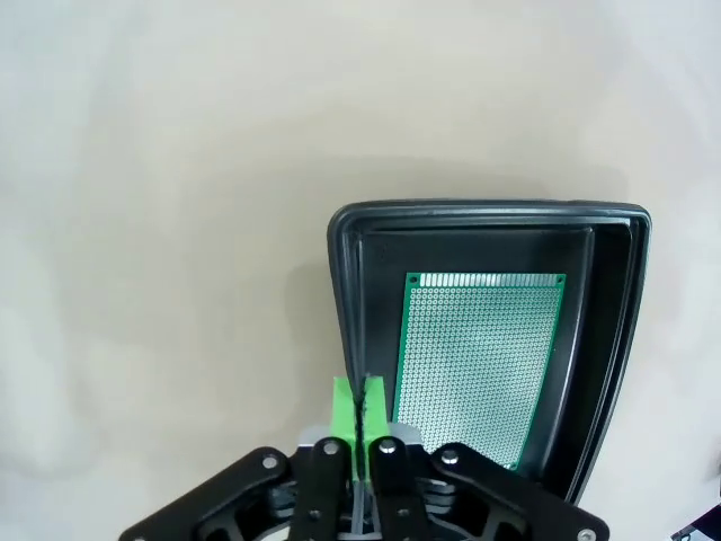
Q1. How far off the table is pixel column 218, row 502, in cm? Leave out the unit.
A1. 9.8

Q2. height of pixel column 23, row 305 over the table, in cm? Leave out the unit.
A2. 0.0

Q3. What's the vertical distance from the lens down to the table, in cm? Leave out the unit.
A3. 16.4

